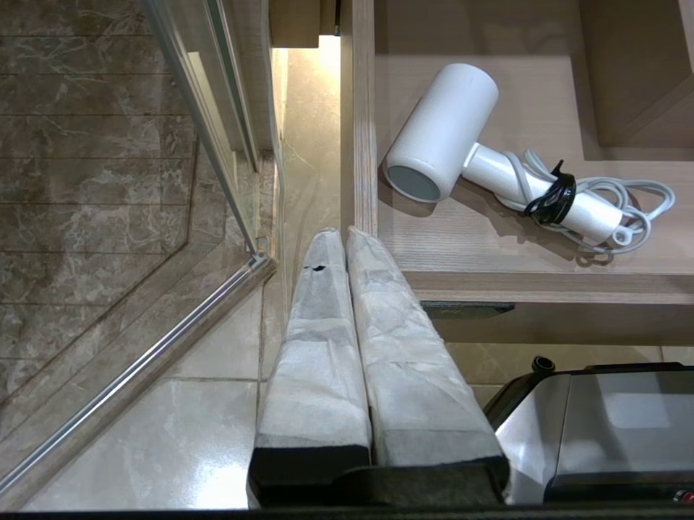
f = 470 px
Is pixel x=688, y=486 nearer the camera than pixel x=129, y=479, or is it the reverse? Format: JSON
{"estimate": "pixel x=688, y=486"}

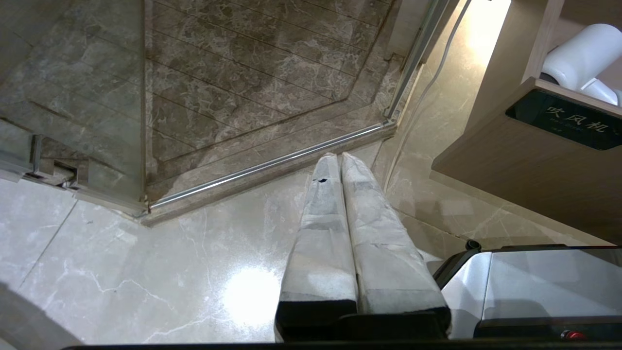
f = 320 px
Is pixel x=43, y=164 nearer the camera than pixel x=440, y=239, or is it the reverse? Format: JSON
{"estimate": "pixel x=43, y=164"}

